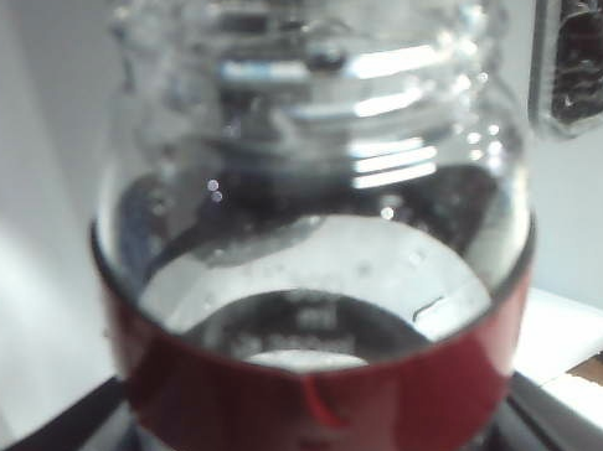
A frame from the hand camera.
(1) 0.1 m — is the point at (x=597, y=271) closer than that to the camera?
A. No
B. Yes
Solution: A.
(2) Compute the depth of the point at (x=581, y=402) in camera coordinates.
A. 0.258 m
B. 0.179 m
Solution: A.
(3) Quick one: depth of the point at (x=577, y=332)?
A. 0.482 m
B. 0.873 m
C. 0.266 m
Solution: C.
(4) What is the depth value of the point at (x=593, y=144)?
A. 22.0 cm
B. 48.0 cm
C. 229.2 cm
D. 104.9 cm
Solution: A.
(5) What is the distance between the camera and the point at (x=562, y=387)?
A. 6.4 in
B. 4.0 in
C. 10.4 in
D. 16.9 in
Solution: C.
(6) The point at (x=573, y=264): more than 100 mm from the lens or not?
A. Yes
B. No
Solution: A.
